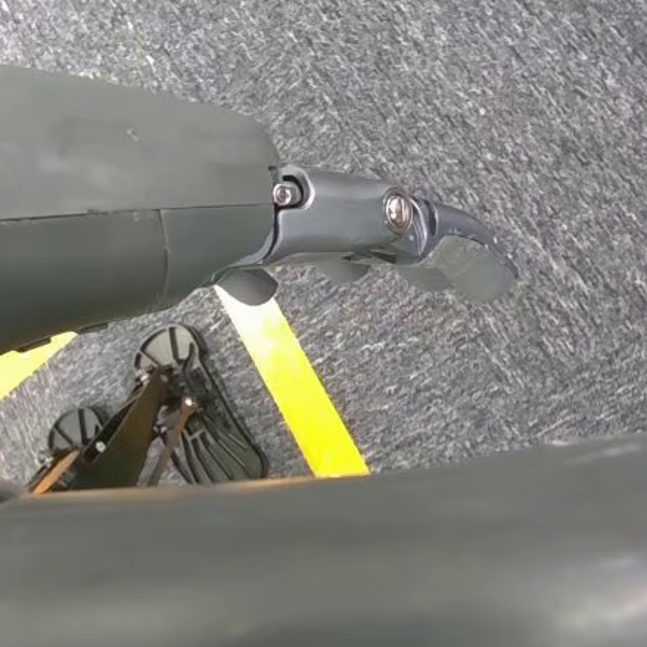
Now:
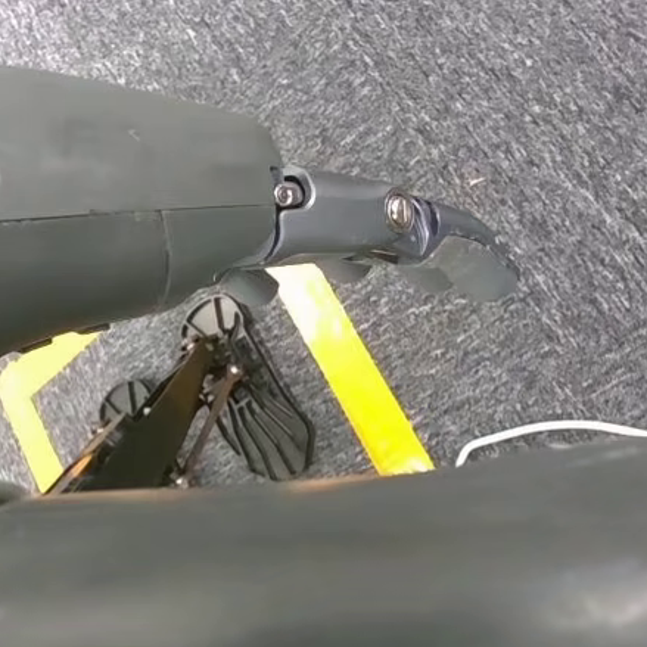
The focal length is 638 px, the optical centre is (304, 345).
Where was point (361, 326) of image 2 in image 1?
[316, 360]
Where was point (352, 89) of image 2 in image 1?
[311, 126]
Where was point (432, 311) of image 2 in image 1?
[386, 348]
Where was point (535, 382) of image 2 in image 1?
[484, 420]
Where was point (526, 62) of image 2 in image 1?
[480, 111]
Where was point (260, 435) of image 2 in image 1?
[213, 468]
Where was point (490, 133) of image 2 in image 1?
[444, 177]
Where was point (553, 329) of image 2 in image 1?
[502, 369]
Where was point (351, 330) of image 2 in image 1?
[306, 364]
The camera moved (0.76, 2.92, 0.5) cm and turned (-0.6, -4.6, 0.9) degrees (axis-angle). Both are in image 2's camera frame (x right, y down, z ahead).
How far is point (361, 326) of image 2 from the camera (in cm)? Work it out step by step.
In image 1: (316, 360)
Lens distortion: small
Corrected for the turn = (316, 360) rotated by (0.6, 4.6, -0.9) degrees = (368, 353)
Parallax in y = 353 - 326 = 27 px
Pixels from centre = 353 - 345 = 8 px
Depth = (focal length · move down - pixels from centre · move ahead) / parallax = (638 · 2.92 - 8 · 0.5) / 27 = (1862.96 - 4) / 27 = 1858.96 / 27 = 68.9 cm
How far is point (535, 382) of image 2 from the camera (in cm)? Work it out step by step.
In image 1: (484, 420)
Lens distortion: small
Corrected for the turn = (484, 420) rotated by (0.6, 4.6, -0.9) degrees = (542, 412)
Parallax in y = 412 - 382 = 30 px
Pixels from centre = 412 - 345 = 67 px
Depth = (focal length · move down - pixels from centre · move ahead) / parallax = (638 · 2.92 - 67 · 0.5) / 30 = (1862.96 - 33.5) / 30 = 1829.46 / 30 = 61.0 cm
